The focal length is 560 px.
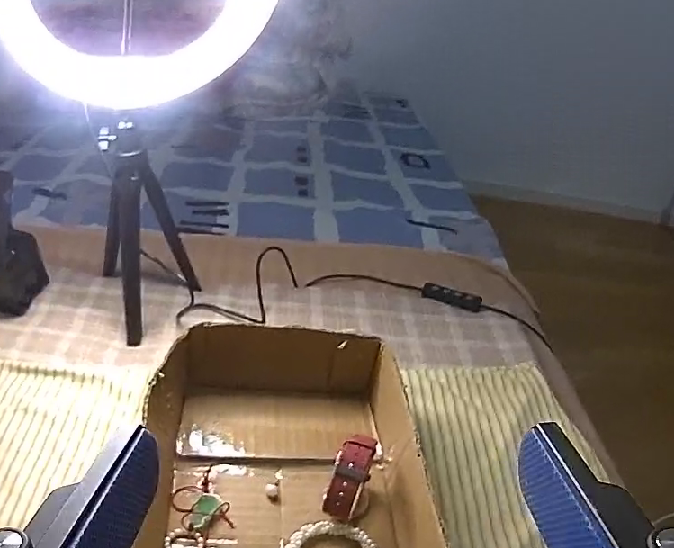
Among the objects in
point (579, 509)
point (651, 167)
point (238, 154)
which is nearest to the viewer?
point (579, 509)

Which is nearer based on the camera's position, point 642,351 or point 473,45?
point 642,351

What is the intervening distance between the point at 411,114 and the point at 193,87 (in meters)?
1.105

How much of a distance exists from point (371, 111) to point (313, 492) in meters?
1.220

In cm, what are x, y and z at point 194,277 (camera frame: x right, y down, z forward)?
(-15.5, 0.4, 59.1)

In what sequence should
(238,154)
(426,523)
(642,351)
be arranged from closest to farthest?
(426,523) → (238,154) → (642,351)

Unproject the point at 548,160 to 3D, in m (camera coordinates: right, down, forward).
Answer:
(0.747, -0.402, 1.836)

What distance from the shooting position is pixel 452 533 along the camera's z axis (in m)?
0.355

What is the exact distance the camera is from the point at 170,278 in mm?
601

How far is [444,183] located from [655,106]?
4.111ft

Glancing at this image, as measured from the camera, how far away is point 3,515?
1.012ft

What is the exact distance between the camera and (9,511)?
31.3 cm

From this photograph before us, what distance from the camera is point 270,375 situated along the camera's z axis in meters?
0.452

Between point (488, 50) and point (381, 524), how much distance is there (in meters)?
1.632

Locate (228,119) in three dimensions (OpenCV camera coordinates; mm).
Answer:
(-243, -346, 1192)

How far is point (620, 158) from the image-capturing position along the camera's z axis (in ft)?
5.973

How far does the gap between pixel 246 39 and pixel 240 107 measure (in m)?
0.815

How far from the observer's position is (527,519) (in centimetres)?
36.5

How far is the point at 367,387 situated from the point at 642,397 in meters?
0.878

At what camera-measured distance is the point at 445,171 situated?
108.7 centimetres

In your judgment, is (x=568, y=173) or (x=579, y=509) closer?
(x=579, y=509)

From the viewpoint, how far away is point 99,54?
41.8 cm

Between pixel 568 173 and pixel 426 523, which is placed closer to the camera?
pixel 426 523
